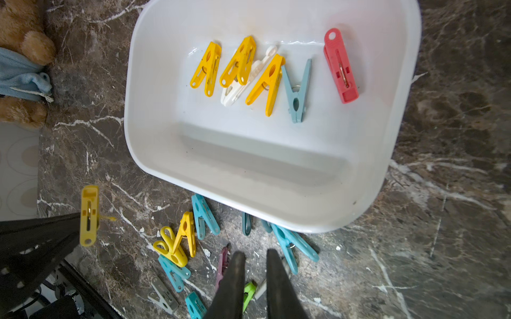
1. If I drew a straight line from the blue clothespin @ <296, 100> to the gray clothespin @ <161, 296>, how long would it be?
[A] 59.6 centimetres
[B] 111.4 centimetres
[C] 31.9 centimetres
C
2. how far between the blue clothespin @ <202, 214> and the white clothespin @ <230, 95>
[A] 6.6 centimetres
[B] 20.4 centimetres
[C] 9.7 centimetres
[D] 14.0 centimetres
D
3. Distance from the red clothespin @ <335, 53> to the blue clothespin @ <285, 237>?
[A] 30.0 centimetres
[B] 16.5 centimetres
B
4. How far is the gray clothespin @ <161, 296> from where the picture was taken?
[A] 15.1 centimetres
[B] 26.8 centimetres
B
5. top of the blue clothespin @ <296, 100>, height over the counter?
1.5 centimetres
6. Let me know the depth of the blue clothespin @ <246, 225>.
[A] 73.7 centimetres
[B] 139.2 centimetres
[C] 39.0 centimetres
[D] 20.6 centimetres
D
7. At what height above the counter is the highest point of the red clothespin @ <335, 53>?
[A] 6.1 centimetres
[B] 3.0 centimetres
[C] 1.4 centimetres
B
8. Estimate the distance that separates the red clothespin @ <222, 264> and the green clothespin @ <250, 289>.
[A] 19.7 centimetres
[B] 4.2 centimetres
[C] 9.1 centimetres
B
